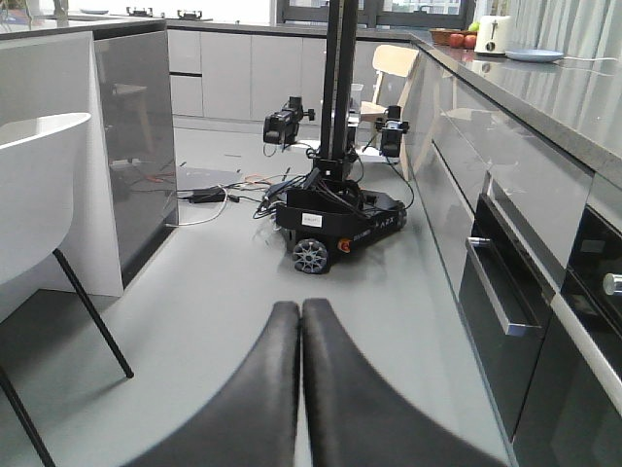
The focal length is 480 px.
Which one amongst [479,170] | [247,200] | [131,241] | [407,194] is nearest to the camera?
[479,170]

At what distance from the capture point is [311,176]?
6.666 feet

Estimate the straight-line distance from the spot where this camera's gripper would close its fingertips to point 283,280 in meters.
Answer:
1.81

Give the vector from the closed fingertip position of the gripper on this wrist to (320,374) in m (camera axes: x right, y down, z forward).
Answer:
(0.003, -0.002, -0.037)

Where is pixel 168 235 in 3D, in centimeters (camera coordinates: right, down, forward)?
(-61.0, 11.1, 223.6)

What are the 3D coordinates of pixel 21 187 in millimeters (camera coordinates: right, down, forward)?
(-529, -47, 922)

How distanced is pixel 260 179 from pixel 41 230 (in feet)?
6.64

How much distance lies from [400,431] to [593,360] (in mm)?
786

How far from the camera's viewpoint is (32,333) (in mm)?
1561

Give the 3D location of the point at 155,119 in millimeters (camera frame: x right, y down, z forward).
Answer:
(-583, -374, 1941)

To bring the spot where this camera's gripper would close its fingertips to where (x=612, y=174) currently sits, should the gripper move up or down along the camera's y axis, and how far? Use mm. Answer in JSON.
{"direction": "up", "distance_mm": 85}

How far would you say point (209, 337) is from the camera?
5.178 feet

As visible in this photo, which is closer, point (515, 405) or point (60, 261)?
point (515, 405)

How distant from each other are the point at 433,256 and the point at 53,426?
61.84 inches

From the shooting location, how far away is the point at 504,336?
3.852ft

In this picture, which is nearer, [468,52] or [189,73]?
[468,52]

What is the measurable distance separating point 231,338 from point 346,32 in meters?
1.24

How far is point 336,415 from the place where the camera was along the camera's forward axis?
6.9 cm

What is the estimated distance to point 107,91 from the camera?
154.6 centimetres

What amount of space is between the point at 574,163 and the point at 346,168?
135.8cm

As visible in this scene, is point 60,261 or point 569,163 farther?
point 60,261

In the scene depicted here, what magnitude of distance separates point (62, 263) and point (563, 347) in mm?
1145

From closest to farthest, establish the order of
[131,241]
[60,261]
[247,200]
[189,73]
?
[60,261] → [131,241] → [247,200] → [189,73]

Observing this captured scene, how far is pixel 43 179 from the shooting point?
966mm

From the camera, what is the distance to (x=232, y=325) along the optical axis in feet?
5.37

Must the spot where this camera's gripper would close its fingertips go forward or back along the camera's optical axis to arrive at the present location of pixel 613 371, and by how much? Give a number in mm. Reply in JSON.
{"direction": "forward", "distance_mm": 537}

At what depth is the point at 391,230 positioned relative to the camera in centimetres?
231.7
